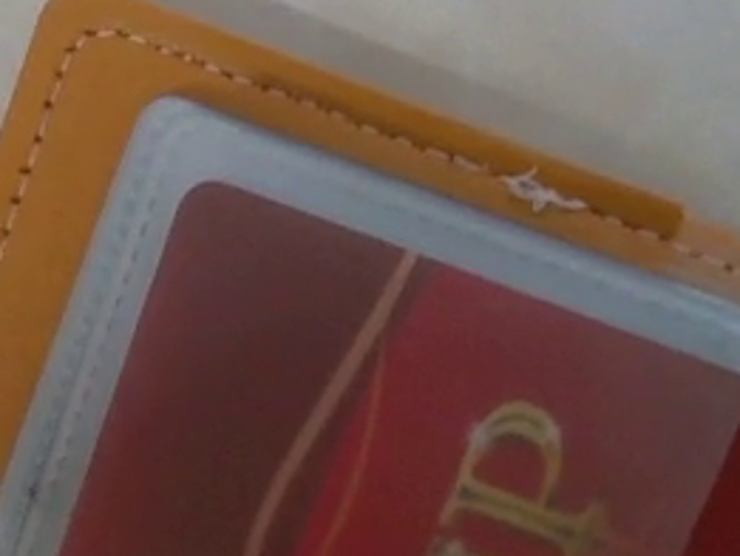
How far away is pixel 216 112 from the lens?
0.313ft

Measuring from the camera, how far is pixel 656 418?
0.093 meters

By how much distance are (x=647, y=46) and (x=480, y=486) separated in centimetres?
4.1

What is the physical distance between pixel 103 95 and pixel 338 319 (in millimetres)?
28

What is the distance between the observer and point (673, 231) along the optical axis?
100 millimetres

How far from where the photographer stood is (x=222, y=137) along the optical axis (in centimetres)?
9.4

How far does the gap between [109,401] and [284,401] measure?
1.5cm

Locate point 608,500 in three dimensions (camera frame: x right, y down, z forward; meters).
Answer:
(0.019, 0.018, 0.093)

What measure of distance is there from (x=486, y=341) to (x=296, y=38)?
3.4 cm

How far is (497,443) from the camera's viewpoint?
9.2 cm

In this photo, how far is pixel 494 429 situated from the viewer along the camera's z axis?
9.2 cm

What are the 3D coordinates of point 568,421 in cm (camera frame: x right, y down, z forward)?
(1.6, 1.2, 9.2)

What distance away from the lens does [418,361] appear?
0.092 meters

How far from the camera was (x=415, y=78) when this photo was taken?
104 mm

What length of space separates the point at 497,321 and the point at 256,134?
2.5cm

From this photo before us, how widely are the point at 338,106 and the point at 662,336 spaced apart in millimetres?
33

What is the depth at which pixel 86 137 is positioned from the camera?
3.79 inches

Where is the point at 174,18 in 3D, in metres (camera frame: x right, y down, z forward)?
(-0.017, -0.022, 0.100)
